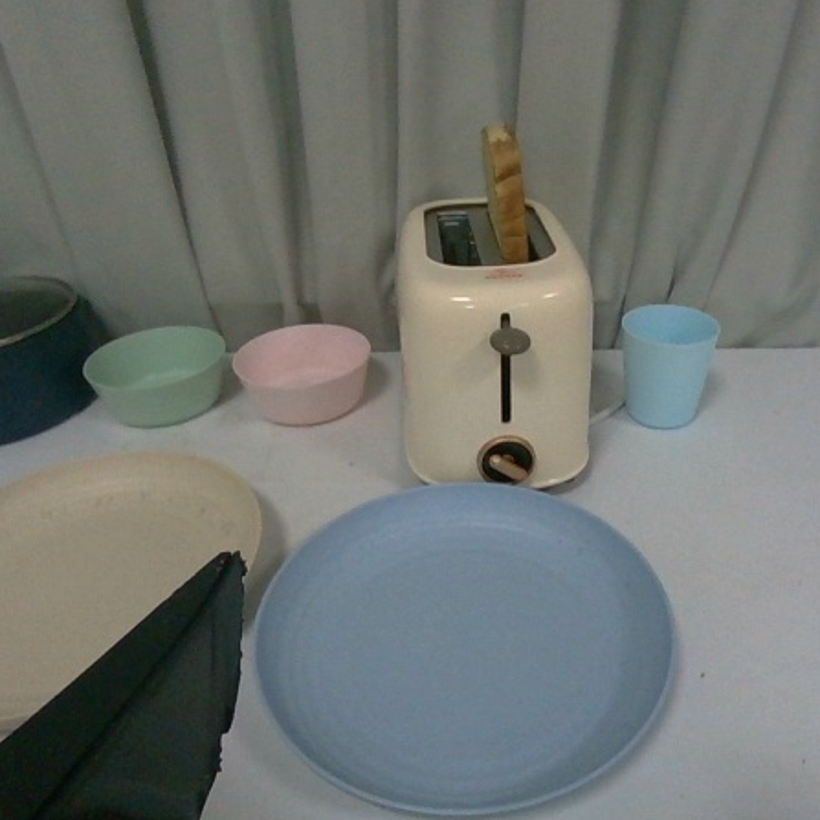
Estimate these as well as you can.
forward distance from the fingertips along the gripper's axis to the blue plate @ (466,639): 0.211 m.
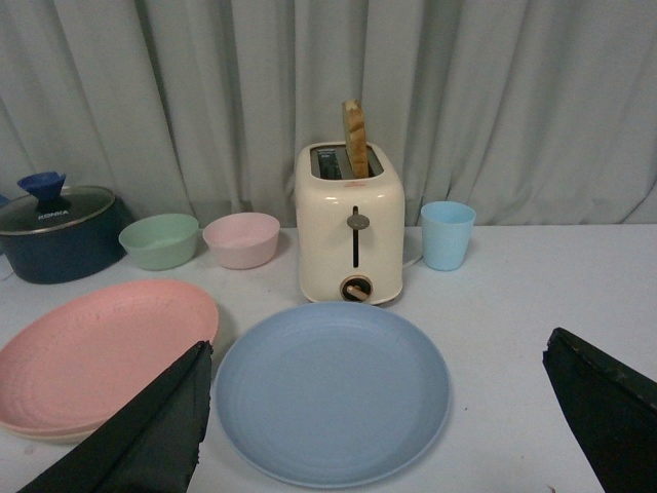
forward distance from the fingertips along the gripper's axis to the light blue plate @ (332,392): 0.206 m.
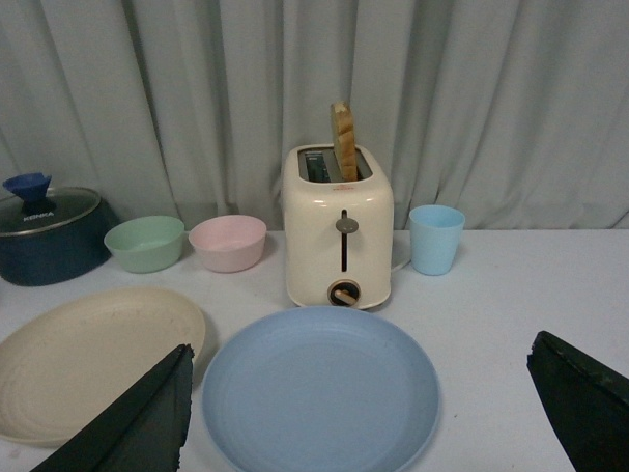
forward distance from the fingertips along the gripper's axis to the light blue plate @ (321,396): 0.205 m.
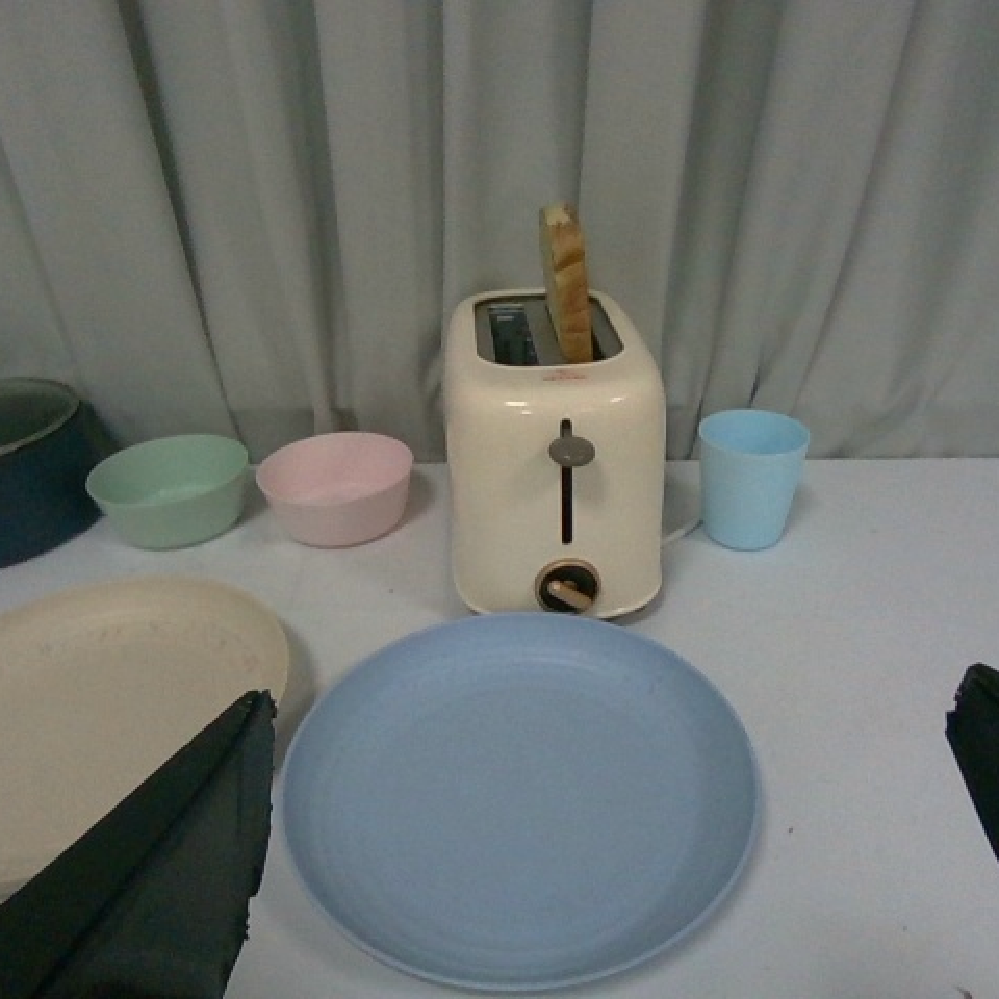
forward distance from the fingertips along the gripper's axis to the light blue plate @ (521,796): 0.206 m.
